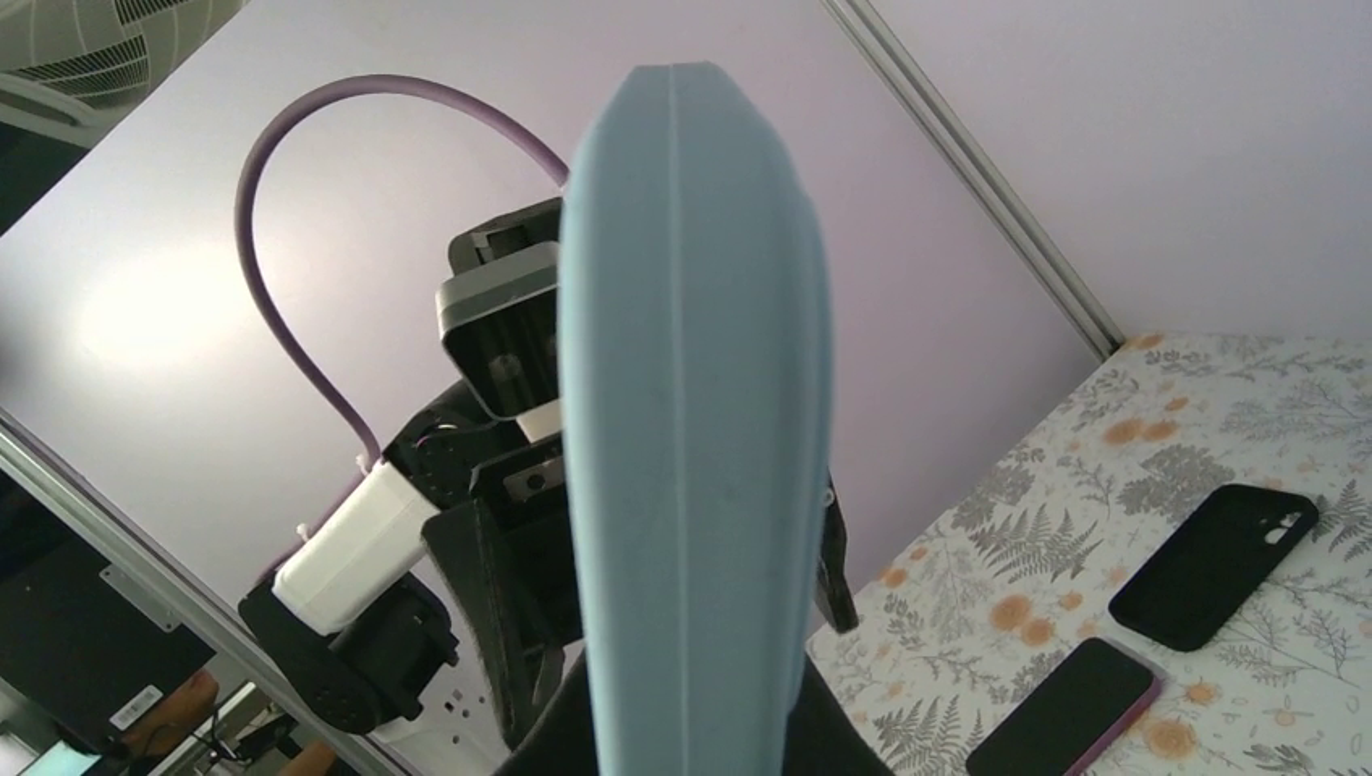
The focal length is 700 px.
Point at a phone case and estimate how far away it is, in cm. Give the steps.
Pixel: (1227, 548)
Endpoints: (1145, 635), (1280, 491)
Apparent span = sqrt((1280 - 1145)^2 + (635 - 491)^2) = 197 px
Physical span ≈ 15.3 cm
Depth = focal length * physical span / apparent span = 700 * 15.3 / 197 = 54.4 cm
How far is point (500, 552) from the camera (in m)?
0.211
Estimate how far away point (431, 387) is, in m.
0.800
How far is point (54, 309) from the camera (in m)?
0.744
